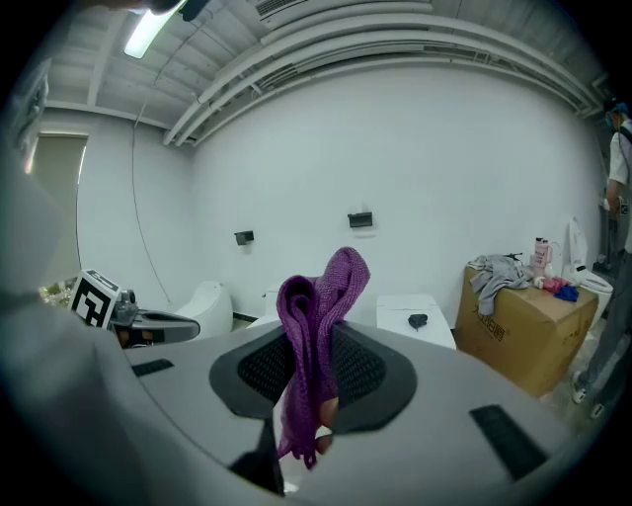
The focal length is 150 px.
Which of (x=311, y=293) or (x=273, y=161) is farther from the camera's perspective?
(x=273, y=161)

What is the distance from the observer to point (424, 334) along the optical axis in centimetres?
56.8

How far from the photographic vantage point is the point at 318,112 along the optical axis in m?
0.998

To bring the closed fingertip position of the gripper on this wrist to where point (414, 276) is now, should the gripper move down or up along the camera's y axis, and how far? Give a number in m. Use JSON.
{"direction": "down", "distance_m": 0.154}

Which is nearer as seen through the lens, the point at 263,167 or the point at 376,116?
the point at 376,116

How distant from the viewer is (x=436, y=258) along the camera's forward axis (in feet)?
3.030

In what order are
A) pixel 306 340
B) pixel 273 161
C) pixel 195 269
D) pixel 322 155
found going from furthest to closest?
1. pixel 195 269
2. pixel 273 161
3. pixel 322 155
4. pixel 306 340

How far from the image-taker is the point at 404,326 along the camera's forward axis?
0.661m

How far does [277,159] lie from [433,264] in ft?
5.032

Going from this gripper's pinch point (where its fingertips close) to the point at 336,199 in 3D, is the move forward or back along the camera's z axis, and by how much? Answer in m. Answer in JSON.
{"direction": "forward", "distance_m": 0.987}

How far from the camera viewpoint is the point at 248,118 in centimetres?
120.5

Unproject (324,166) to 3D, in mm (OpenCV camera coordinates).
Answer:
(43, -644, 1075)

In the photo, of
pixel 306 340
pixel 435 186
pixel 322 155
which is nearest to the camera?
pixel 306 340

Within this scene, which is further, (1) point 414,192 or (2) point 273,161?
(2) point 273,161

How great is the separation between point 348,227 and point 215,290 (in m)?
1.442

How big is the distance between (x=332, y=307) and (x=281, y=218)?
4.110 ft

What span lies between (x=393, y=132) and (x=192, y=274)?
2.668m

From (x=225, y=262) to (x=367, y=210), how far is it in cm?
163.0

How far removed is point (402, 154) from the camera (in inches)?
34.65

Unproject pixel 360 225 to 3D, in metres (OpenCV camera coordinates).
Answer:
(0.302, -0.165, 1.037)

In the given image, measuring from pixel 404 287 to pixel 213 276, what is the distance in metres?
2.172

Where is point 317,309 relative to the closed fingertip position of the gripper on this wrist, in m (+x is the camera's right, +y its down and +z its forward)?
(0.006, -0.011, -0.010)

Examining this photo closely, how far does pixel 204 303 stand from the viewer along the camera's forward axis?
1198 millimetres

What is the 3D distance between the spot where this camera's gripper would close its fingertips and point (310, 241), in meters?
1.119

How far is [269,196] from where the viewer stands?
1268mm

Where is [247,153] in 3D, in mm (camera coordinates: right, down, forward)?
(-727, -966, 1273)

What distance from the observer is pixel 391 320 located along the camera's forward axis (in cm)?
73.1
